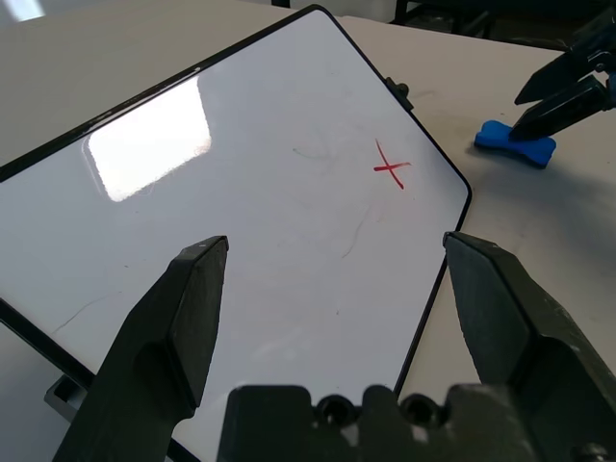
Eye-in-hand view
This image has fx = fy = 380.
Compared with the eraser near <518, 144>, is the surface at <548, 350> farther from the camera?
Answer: No.
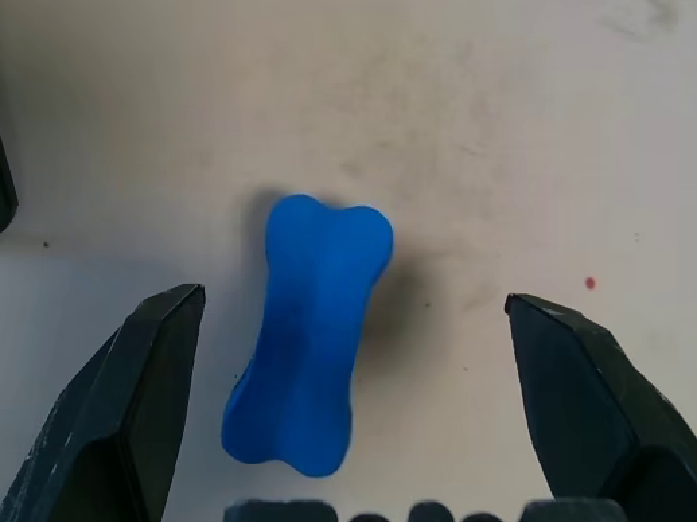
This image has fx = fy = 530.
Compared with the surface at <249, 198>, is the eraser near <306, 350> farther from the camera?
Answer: No.
